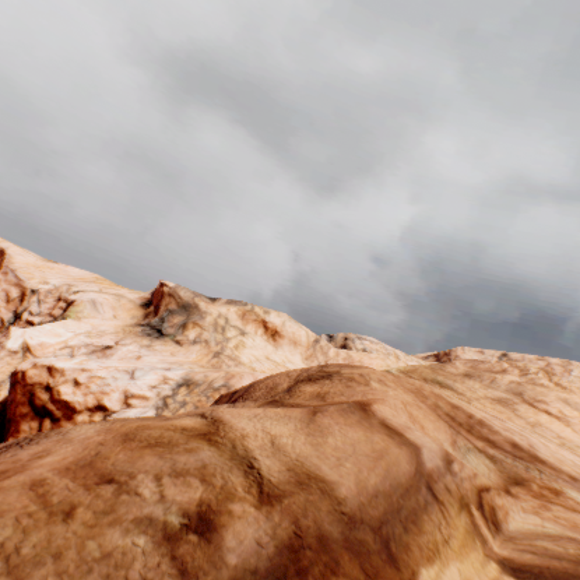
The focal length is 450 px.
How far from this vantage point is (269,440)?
13.6ft

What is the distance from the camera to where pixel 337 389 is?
658cm

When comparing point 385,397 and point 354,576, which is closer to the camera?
point 354,576

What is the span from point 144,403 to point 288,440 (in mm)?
21334

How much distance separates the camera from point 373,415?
5.07 meters

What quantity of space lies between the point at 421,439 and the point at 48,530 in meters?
3.65

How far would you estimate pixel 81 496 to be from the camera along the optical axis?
3247mm

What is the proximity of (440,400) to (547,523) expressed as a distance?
272cm

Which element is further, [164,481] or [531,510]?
[531,510]

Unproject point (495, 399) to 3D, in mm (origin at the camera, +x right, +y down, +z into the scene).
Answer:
(4639, 2531, 10466)

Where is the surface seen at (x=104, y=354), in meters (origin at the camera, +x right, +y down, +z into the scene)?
(-13.43, 4.74, 31.17)

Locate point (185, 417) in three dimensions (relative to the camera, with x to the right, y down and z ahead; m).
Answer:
(-1.20, 1.46, 4.95)

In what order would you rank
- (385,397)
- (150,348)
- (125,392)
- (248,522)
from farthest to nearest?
(150,348)
(125,392)
(385,397)
(248,522)

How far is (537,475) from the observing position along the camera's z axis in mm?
5787

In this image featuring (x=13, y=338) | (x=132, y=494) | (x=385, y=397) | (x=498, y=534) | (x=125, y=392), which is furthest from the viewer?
(x=13, y=338)

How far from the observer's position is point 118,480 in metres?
3.44

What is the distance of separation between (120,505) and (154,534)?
395mm

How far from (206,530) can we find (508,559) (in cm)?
304

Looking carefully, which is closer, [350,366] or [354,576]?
[354,576]

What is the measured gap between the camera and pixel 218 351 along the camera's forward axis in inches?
1299

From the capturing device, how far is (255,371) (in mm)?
31296

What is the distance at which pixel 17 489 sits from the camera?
321 cm

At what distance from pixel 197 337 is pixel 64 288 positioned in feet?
43.8
